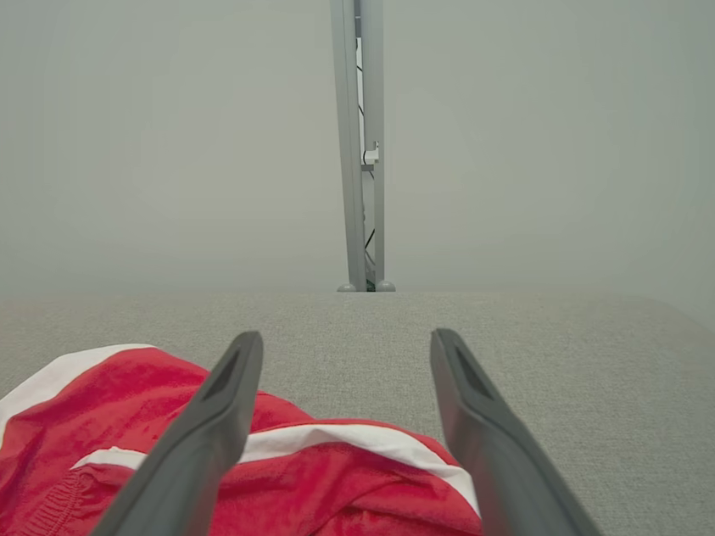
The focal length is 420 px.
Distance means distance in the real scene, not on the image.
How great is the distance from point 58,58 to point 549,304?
0.81m

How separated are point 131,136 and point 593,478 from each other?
793 millimetres

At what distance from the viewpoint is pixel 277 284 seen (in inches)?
32.55

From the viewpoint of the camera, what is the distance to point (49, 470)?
0.25 metres

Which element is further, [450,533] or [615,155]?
[615,155]

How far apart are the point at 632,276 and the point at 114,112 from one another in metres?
0.96

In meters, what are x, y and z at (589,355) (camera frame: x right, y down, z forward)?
(0.208, 0.079, 0.377)

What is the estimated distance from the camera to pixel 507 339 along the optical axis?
0.40 metres

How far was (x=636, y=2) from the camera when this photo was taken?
617mm

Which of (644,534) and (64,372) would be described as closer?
(644,534)

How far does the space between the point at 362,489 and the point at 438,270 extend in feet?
2.03

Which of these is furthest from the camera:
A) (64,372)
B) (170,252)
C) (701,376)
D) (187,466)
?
(170,252)

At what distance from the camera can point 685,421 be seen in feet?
0.98

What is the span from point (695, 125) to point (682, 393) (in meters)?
0.54

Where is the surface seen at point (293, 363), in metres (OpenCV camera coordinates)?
(-0.058, 0.086, 0.368)

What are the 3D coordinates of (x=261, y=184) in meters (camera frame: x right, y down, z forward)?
(-0.170, -0.146, 0.748)

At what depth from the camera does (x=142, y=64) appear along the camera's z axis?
674mm

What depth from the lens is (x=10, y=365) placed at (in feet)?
1.25

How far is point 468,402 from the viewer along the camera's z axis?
3.14 inches

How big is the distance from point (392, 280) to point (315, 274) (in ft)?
0.50

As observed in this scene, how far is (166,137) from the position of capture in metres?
0.72

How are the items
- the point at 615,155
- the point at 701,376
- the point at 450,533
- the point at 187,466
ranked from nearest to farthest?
the point at 187,466 < the point at 450,533 < the point at 701,376 < the point at 615,155

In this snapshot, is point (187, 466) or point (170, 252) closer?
point (187, 466)
